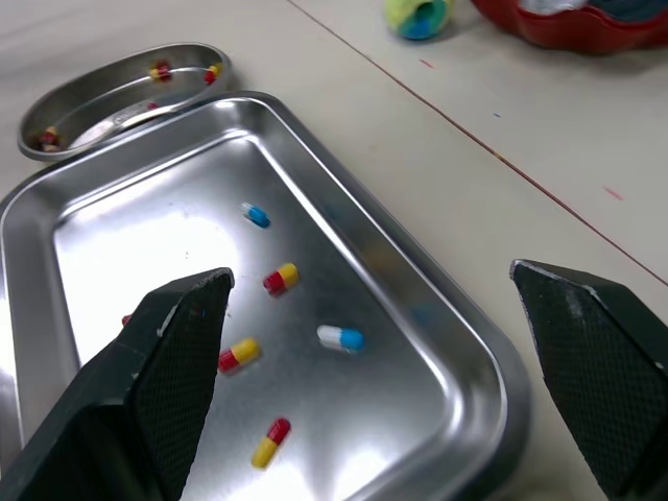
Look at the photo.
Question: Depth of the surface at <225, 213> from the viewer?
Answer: approx. 270mm

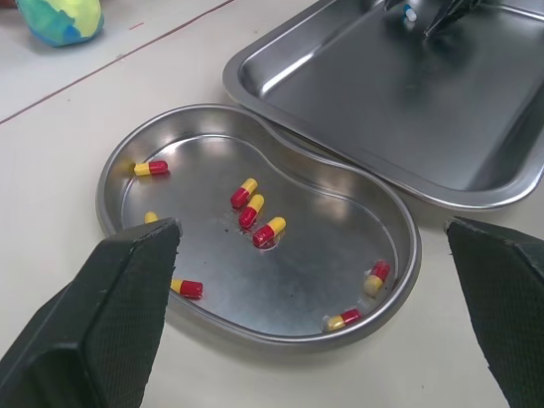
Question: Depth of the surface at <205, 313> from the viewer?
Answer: approx. 167mm

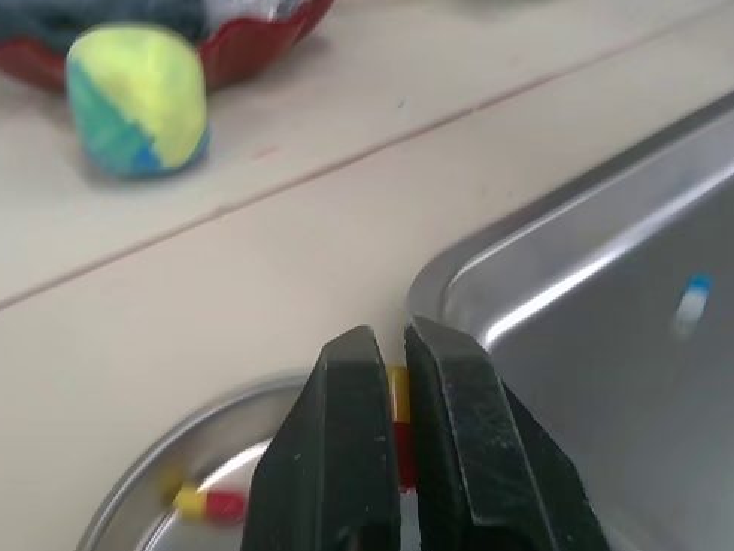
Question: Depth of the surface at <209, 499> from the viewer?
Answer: approx. 153mm

